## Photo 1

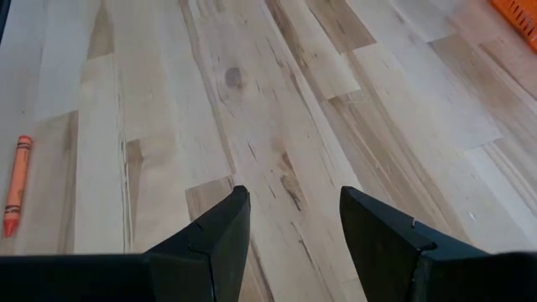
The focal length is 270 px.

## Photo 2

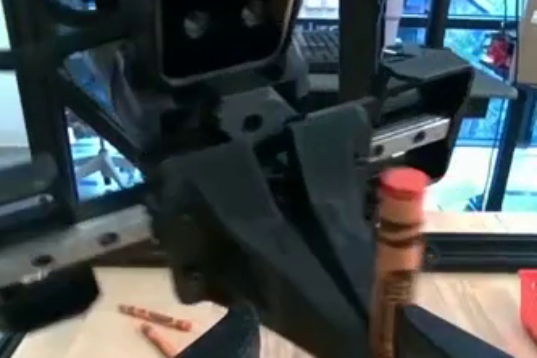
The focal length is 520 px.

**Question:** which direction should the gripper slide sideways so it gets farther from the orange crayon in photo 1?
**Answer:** right

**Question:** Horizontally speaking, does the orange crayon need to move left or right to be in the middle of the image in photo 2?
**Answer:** left

